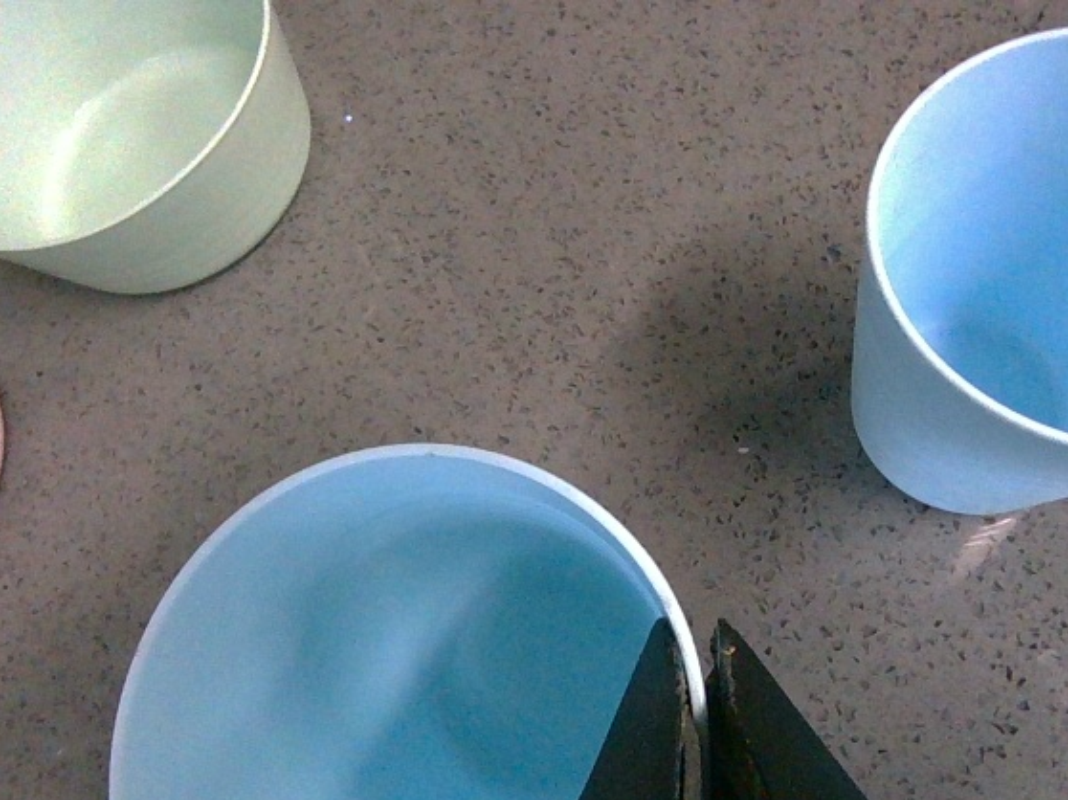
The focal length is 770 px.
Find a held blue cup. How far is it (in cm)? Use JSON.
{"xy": [379, 707], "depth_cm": 15.2}
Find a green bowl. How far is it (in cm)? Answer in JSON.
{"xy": [140, 136], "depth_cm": 26.9}
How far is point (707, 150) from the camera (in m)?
0.232
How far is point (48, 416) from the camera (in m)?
0.243
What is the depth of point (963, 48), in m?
0.229
